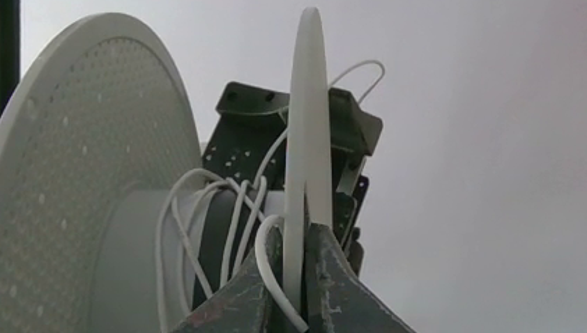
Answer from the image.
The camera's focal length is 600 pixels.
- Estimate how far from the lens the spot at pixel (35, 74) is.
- Roughly 15.3 centimeters from the viewpoint.
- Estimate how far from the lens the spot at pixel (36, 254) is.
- Roughly 15.5 centimeters from the viewpoint.
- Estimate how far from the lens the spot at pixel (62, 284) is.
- Roughly 16.7 centimeters from the viewpoint.
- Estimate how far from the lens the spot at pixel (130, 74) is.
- Roughly 20.8 centimeters from the viewpoint.
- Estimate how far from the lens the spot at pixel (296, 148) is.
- Roughly 14.6 centimeters from the viewpoint.
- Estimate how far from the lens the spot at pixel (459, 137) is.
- Roughly 82.1 centimeters from the viewpoint.
